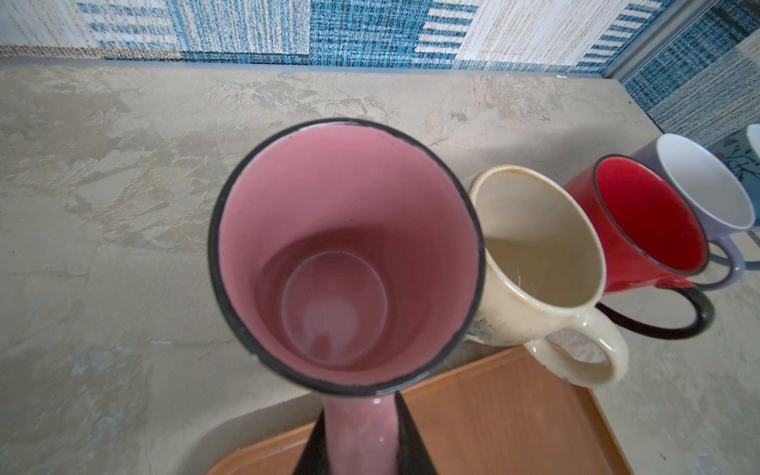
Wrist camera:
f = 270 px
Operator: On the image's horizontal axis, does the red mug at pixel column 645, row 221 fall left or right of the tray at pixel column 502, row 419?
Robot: right
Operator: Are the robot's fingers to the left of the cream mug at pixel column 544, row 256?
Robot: yes
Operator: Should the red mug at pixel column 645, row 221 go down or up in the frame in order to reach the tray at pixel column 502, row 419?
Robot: down
